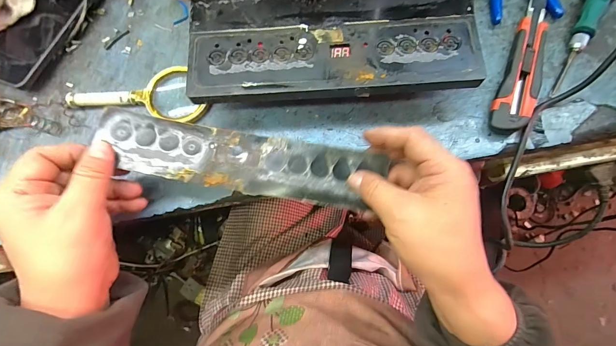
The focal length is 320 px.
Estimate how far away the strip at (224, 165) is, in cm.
29.4
